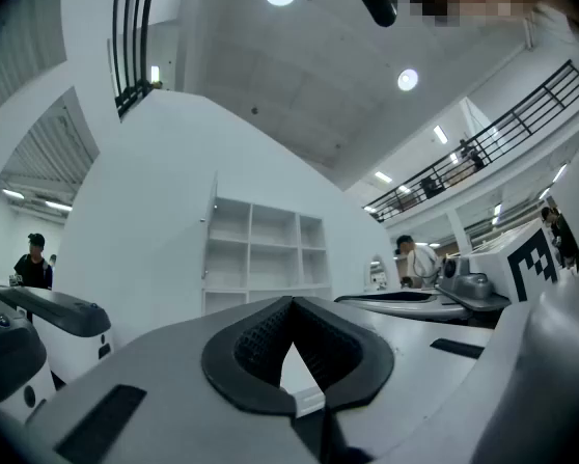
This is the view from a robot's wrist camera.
The distance between the lens and the spot at pixel (192, 272) is 1.02 m.
Of the spot at pixel (167, 234) and the spot at pixel (284, 233), nearest the camera position is the spot at pixel (167, 234).
The camera's distance to the spot at pixel (358, 149) is greater than its distance to the spot at pixel (186, 125) by 2.69 m.
The distance from the camera to the spot at pixel (284, 236) is 1.47 m.
